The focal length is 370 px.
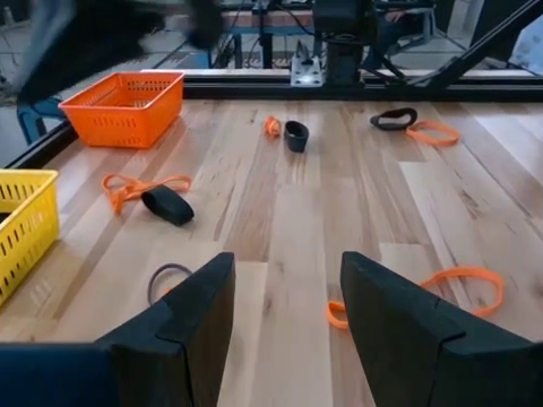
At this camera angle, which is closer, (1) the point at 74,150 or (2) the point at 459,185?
(2) the point at 459,185

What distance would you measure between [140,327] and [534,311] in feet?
0.897

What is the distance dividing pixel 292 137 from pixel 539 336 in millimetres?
297

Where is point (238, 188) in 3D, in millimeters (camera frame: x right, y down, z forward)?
(-34, -16, 374)

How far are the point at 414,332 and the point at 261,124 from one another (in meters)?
0.463

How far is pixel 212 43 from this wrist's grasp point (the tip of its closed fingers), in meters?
0.145

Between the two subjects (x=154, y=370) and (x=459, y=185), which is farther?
(x=459, y=185)

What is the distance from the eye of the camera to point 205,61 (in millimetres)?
1607

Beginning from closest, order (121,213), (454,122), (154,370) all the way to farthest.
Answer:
(154,370) < (121,213) < (454,122)

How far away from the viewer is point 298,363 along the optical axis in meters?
0.214

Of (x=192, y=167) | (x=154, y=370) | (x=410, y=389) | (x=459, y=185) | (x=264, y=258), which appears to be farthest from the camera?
(x=192, y=167)

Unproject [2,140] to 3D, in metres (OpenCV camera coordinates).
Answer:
(-1.929, -0.451, 2.544)

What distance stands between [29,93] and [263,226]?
0.195 meters

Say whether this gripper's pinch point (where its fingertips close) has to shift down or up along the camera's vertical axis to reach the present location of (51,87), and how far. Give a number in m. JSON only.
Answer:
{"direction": "up", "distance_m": 0.090}

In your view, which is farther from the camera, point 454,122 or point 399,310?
point 454,122

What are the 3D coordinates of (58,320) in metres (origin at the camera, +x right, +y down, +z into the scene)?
(-0.142, 0.078, 0.238)

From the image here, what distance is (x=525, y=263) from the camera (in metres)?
0.281

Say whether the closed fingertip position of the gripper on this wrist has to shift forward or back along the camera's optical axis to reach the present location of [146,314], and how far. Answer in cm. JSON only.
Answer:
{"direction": "back", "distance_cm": 4.4}

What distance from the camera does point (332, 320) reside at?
0.236 meters

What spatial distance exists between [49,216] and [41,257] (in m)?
0.034

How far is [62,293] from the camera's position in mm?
257

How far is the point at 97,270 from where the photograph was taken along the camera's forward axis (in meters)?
0.276

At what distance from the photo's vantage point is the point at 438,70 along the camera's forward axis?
577mm

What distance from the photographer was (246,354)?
0.219 metres

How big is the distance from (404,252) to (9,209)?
33.0 cm

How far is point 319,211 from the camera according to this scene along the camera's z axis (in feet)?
1.113

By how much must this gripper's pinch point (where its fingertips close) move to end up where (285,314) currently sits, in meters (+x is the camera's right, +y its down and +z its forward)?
(0.003, 0.054, 0.133)
